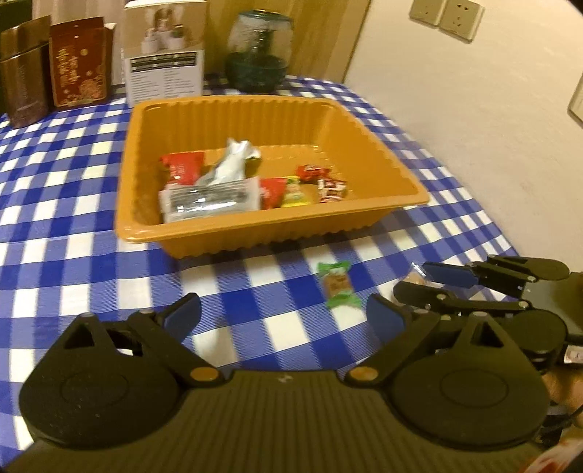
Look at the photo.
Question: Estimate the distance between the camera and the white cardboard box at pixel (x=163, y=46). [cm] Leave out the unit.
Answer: 31.9

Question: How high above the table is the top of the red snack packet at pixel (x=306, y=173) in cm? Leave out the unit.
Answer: 1.9

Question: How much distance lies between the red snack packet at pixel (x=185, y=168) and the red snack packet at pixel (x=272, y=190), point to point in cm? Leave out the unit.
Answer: 8.9

